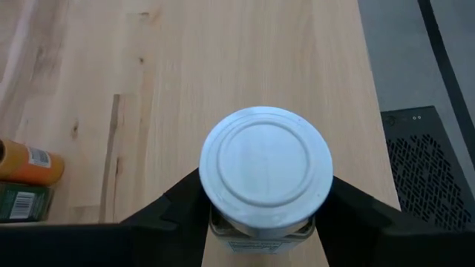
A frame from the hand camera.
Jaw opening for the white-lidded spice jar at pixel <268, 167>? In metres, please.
approx. 0.045 metres
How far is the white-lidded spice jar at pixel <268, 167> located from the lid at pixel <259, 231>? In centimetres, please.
approx. 2.0 centimetres
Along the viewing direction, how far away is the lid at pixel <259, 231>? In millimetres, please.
approx. 75 millimetres
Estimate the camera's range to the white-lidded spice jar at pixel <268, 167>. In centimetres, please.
approx. 8.0 centimetres
